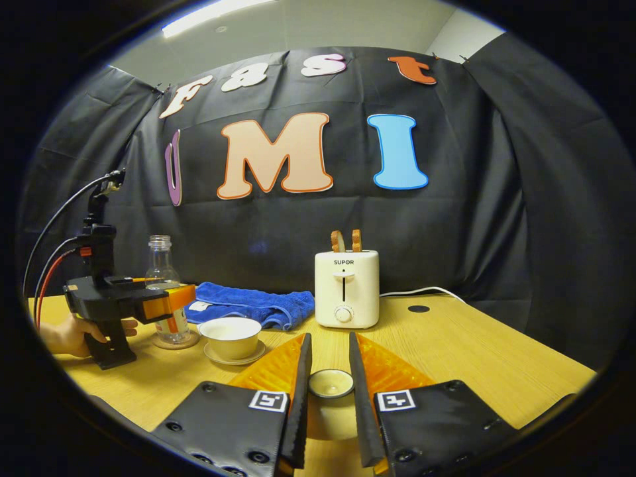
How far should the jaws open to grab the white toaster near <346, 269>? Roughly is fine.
The physical width of the white toaster near <346, 269> comes out to 0.12 m.
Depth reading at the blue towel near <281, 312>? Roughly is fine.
The blue towel near <281, 312> has a depth from the camera of 0.41 m.
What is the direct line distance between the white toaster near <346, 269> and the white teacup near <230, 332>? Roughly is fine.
Measured point to point, the white toaster near <346, 269> and the white teacup near <230, 332> are 0.23 m apart.
